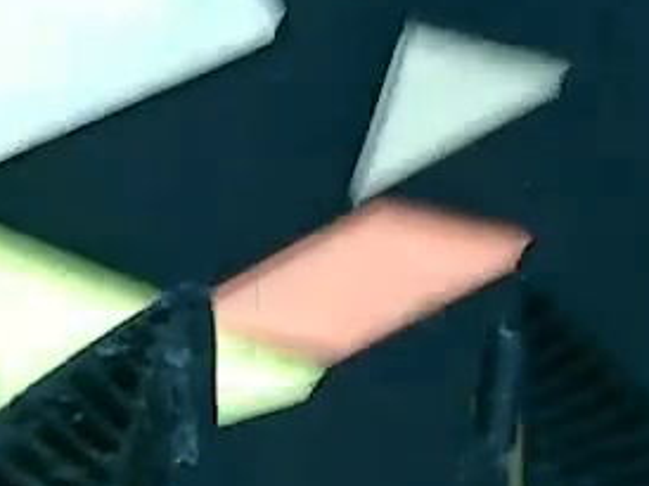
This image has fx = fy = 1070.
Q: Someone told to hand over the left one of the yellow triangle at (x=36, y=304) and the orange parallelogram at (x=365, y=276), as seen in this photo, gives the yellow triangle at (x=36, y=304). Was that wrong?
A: no
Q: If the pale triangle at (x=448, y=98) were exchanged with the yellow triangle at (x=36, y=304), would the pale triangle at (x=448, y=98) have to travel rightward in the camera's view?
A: no
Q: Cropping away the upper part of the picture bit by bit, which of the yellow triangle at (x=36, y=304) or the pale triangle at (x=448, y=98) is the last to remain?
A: the yellow triangle
